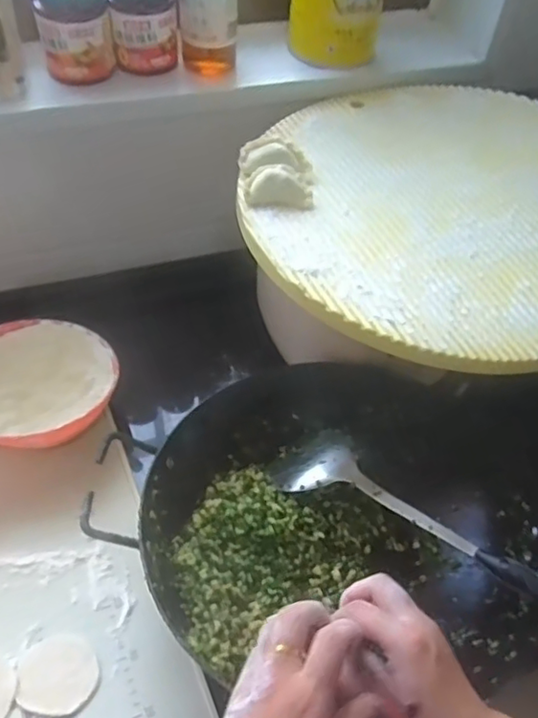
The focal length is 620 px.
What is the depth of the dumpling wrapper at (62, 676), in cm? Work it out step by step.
Edge pixels: (16, 675), (100, 675)
True span ~ 6.9 cm
Apparent span = 100 - 16 = 84 px
Depth = focal length * true span / apparent span = 620 * 6.9 / 84 = 50.9 cm
